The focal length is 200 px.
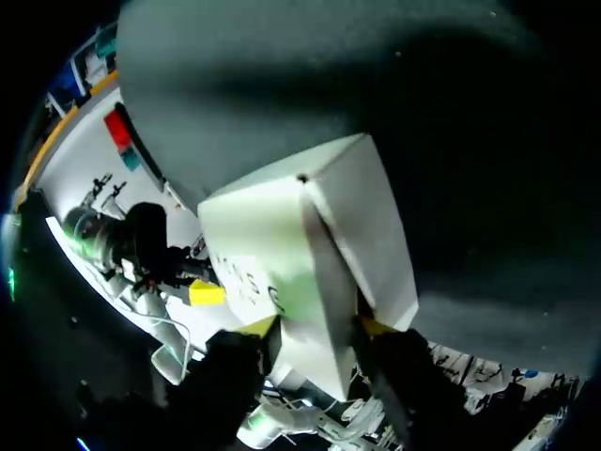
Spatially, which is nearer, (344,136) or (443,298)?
(344,136)

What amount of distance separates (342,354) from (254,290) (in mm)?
73

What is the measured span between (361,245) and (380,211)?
18mm

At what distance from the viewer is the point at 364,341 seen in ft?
0.245

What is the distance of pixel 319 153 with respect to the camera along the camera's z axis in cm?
7.2

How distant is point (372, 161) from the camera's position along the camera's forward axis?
0.236 feet

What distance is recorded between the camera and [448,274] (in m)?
0.095

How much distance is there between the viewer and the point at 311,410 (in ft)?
2.427

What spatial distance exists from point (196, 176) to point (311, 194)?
0.931 ft

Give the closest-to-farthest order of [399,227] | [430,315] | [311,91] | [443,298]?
1. [311,91]
2. [399,227]
3. [443,298]
4. [430,315]

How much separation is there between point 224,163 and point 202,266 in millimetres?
155

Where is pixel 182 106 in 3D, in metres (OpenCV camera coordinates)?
(-0.129, -0.131, 0.127)

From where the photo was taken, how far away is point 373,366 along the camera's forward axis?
6.1 cm

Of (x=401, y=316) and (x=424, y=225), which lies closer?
(x=424, y=225)

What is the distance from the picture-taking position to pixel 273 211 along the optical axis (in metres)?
0.076

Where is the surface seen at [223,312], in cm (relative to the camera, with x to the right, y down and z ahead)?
(-147.9, 119.1, 286.2)

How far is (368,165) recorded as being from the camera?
7.1 centimetres

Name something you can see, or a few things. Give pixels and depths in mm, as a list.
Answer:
- box (273,244): 85 mm
